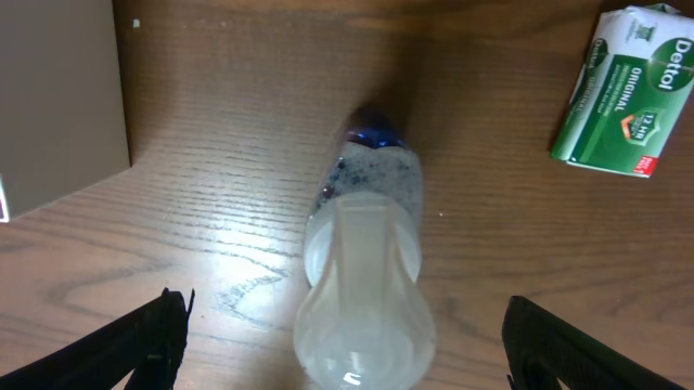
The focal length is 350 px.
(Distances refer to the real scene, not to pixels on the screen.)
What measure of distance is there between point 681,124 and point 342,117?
8.56 inches

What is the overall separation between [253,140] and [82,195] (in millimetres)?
135

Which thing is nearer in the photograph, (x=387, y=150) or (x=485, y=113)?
(x=387, y=150)

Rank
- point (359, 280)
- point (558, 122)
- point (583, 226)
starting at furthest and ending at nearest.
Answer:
point (583, 226) → point (558, 122) → point (359, 280)

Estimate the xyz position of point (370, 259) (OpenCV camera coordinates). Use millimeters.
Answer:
(6, 14, 76)

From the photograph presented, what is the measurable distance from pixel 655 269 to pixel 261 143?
299mm

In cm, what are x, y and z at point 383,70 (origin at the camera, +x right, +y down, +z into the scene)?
(2.5, -7.6, 21.9)

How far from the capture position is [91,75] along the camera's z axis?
0.638 ft

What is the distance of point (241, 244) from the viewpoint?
0.856 feet

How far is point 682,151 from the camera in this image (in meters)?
0.229

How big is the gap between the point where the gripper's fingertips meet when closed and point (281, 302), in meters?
0.195

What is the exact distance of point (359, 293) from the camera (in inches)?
3.07

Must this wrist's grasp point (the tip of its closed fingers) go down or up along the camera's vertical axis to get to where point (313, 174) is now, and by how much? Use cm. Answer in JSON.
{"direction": "up", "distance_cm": 4.8}

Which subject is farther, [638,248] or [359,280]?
[638,248]

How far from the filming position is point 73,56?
18.0 cm

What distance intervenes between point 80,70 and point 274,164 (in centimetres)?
11.7

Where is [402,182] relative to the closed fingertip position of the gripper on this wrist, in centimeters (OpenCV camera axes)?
(2.3, -3.9, 4.0)

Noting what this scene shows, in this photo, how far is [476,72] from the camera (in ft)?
0.714

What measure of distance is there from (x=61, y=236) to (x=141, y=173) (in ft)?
0.287

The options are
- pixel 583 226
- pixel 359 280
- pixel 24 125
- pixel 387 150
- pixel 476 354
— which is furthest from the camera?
pixel 476 354

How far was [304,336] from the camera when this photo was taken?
8.4 centimetres

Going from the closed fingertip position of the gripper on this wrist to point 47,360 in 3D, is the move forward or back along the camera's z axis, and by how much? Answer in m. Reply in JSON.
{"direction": "back", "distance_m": 0.036}

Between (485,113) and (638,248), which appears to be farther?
(638,248)

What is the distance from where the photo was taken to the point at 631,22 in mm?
182

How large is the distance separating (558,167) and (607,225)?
0.197 feet

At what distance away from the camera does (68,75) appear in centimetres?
17.9

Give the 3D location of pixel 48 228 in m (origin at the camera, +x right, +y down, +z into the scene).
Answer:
(-0.222, 0.026, 0.262)
